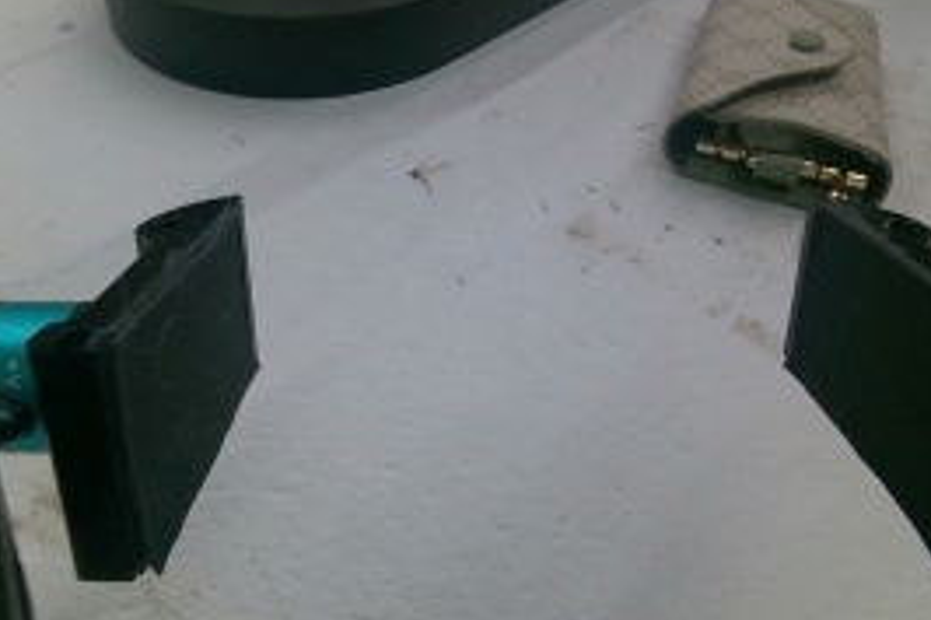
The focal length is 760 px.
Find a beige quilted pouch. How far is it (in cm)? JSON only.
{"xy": [778, 131], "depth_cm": 21.9}
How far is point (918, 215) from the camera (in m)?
0.227
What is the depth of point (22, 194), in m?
0.215
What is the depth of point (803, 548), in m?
0.151
